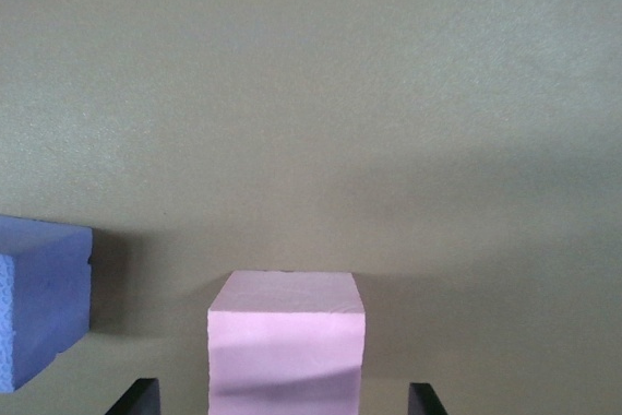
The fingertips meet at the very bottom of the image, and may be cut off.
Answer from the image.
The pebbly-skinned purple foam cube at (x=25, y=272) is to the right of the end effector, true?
no

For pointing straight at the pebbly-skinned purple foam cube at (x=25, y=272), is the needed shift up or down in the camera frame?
Shift up, then it points at the pebbly-skinned purple foam cube at (x=25, y=272).

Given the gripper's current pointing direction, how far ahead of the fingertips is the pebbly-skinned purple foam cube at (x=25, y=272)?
Close to 0.8 centimetres.

